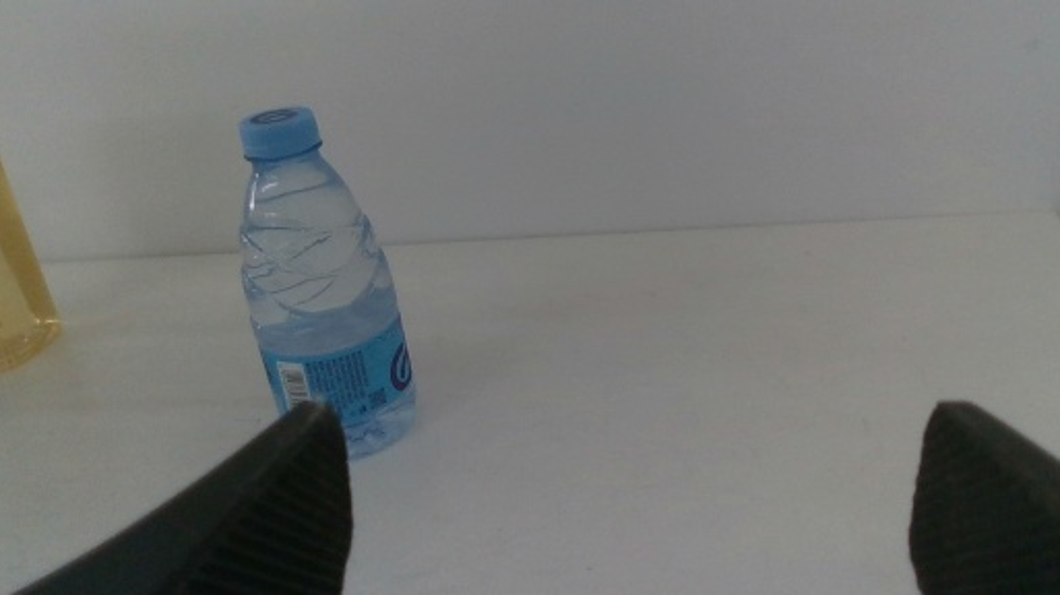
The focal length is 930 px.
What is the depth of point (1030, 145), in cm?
59.8
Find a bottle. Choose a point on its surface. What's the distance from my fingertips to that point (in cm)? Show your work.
Where the fingertips would meet: at (634, 471), depth ≈ 11.9 cm
Bottle: at (319, 284), depth ≈ 40.7 cm
Forward = object depth - fingertip depth = 40.7 - 11.9 = 28.8 cm
Right of the fingertips ≈ -12.1 cm
Down from the fingertips ≈ -0.5 cm
Straight-line distance = √(forward² + right² + down²) = √(28.8² + (-12.1)² + (-0.5)²) = 31.2 cm
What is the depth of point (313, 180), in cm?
40.0
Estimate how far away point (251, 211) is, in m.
0.402
